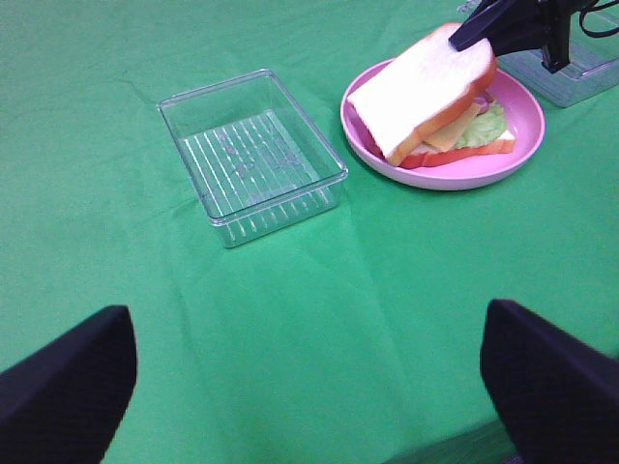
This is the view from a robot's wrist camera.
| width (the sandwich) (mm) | 127 |
